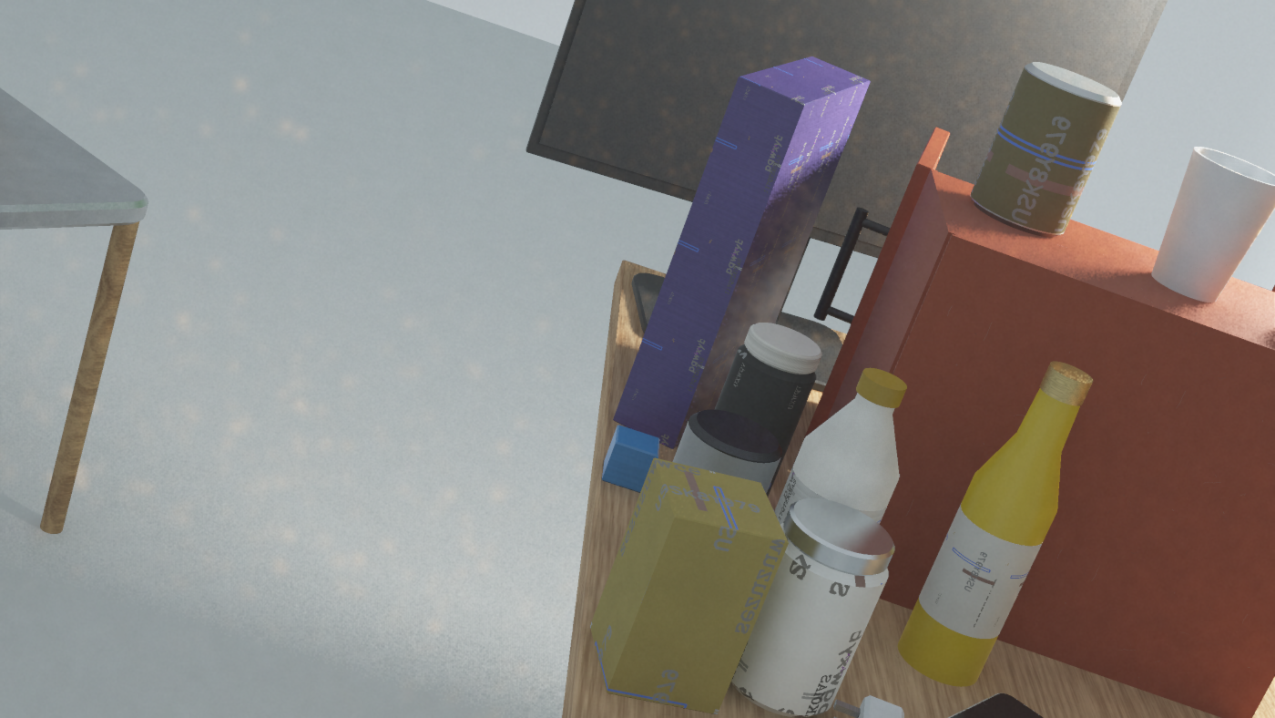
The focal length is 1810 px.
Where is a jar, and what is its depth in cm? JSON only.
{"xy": [814, 609], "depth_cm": 110.0}
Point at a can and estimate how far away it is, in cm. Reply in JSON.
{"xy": [1045, 149], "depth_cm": 128.9}
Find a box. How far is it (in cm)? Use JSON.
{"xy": [740, 238], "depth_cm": 139.0}
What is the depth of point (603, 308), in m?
3.703
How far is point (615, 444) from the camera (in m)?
1.344
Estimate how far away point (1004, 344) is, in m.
1.257
